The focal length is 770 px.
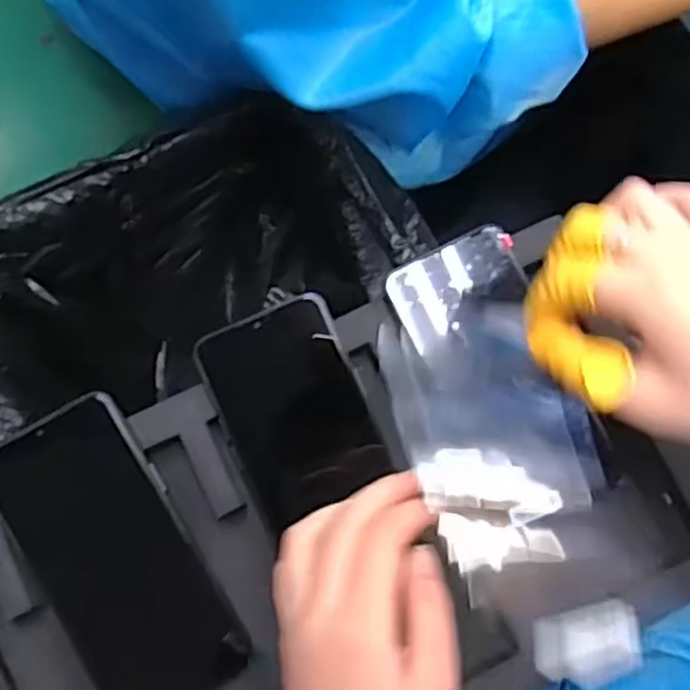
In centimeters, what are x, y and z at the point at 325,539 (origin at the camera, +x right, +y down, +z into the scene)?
(-0.7, 8.3, 33.6)

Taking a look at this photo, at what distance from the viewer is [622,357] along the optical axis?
11.48 inches

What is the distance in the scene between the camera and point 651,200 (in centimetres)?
30.8

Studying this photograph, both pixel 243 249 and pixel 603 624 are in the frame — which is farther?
pixel 243 249

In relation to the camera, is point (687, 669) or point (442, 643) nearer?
point (442, 643)

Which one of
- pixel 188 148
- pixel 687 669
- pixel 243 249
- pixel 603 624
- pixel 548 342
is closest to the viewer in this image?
pixel 603 624

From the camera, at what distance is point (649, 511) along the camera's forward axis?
42.0 centimetres

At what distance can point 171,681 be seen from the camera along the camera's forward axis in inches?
16.58

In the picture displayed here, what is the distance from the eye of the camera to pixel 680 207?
1.033 feet

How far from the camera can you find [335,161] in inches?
22.00

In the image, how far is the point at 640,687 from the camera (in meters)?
0.481

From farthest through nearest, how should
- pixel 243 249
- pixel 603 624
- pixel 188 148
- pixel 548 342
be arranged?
pixel 243 249
pixel 188 148
pixel 548 342
pixel 603 624

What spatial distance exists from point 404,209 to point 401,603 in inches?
12.60

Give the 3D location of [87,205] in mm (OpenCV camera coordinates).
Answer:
(-187, -103, 574)

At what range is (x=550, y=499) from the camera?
16.56 inches

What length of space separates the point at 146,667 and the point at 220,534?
0.248ft

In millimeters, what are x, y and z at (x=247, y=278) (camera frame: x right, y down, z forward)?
(-99, -70, 806)

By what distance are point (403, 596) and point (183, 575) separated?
153mm

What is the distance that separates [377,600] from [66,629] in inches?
7.65

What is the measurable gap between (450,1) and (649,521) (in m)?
0.292

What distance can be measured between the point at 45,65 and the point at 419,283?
18.66 inches

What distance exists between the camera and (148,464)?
423 millimetres

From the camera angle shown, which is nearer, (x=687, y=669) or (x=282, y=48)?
(x=282, y=48)
